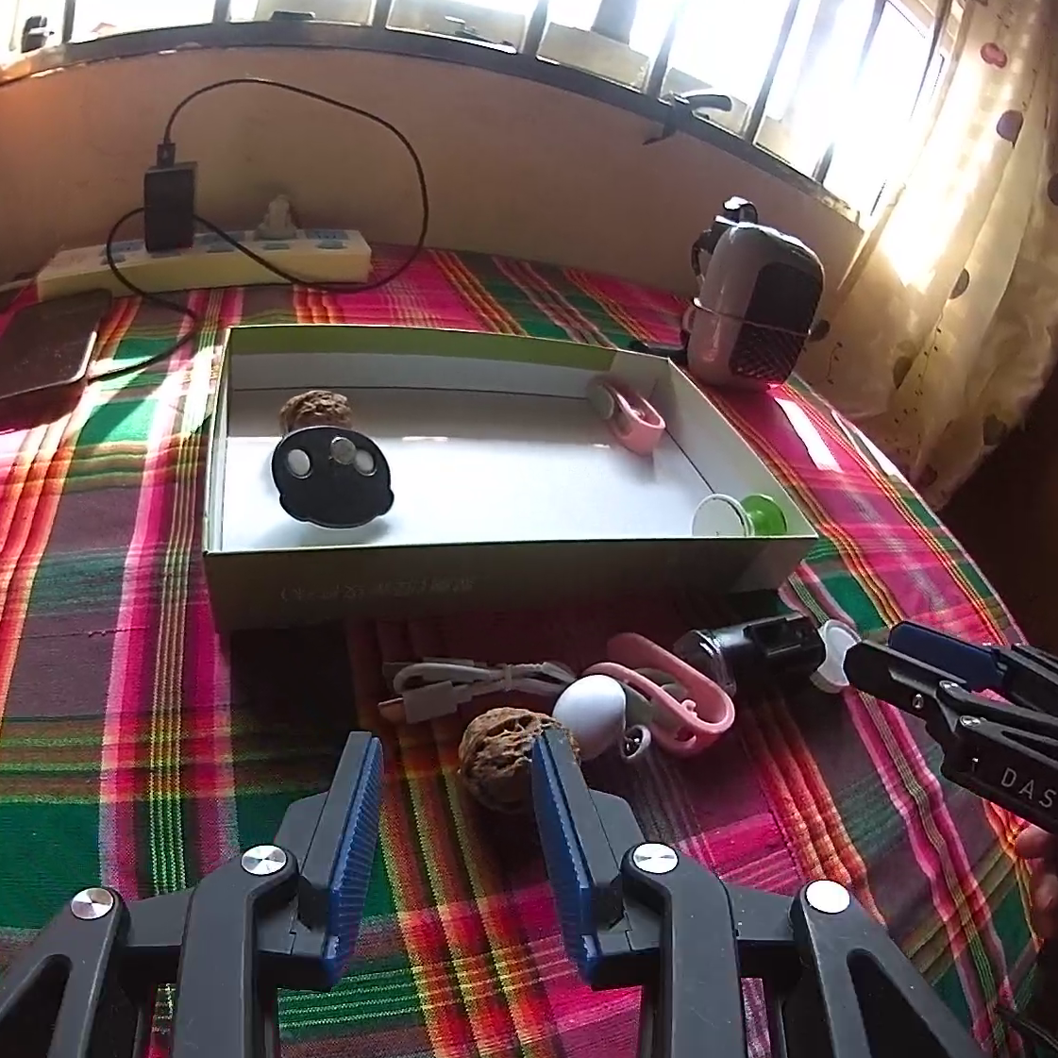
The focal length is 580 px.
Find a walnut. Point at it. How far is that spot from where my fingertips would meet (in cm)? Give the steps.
Where the fingertips would meet: pixel (453, 751), depth: about 13.1 cm
Walnut: pixel (499, 740), depth: about 13.9 cm
Forward = object depth - fingertip depth = 13.9 - 13.1 = 0.8 cm
Right of the fingertips: about 1.1 cm
Down from the fingertips: about 0.0 cm
Total distance = sqrt(forward^2 + right^2 + down^2) = sqrt(0.8^2 + 1.1^2 + 0.0^2) = 1.4 cm
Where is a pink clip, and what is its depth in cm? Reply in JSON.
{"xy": [688, 727], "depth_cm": 16.4}
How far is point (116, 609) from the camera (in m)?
0.168
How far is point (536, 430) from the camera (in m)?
0.278
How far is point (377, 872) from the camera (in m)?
0.136
